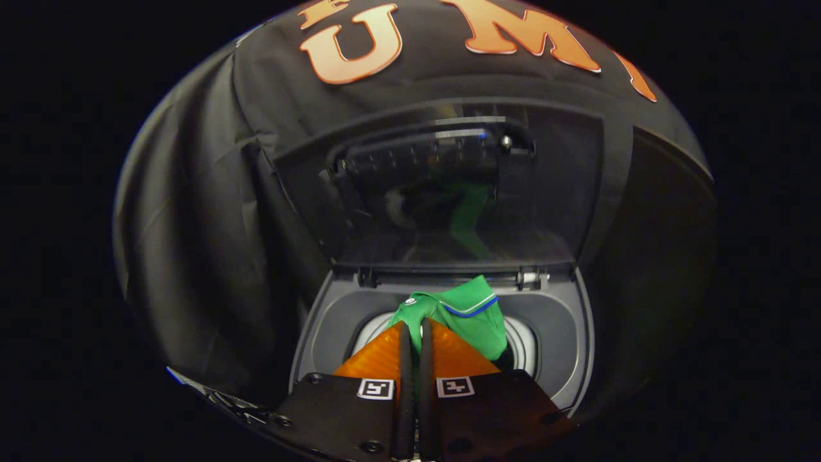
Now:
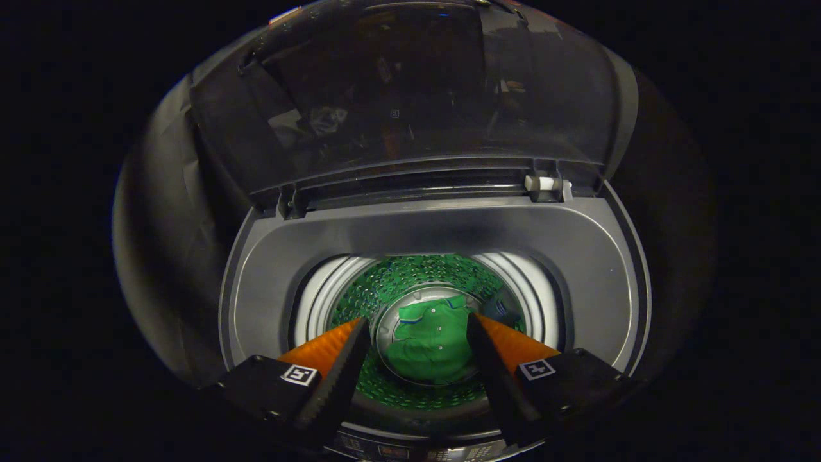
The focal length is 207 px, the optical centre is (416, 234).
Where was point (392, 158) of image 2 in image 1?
[435, 258]
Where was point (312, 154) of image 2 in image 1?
[378, 247]
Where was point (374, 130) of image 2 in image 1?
[425, 239]
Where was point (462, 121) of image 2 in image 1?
[484, 237]
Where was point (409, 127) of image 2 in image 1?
[448, 240]
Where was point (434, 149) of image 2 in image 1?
[464, 254]
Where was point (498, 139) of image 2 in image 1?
[507, 247]
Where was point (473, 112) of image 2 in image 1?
[491, 231]
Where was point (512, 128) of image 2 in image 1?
[518, 239]
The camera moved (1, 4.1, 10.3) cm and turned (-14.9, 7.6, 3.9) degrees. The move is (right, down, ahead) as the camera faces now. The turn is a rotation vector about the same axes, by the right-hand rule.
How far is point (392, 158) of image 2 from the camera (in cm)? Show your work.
Match in image 1: (435, 258)
Lens distortion: too large to triangulate
Depth ≈ 17.0 cm
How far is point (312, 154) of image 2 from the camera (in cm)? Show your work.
Match in image 1: (378, 247)
Lens distortion: too large to triangulate
Depth ≈ 16.6 cm
